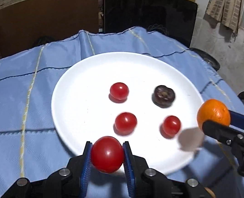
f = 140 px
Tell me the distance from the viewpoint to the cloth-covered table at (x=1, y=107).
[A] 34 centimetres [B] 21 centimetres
B
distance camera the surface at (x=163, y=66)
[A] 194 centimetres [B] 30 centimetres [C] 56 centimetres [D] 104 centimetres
B
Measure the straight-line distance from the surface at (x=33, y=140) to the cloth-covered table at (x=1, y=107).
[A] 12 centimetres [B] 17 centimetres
A
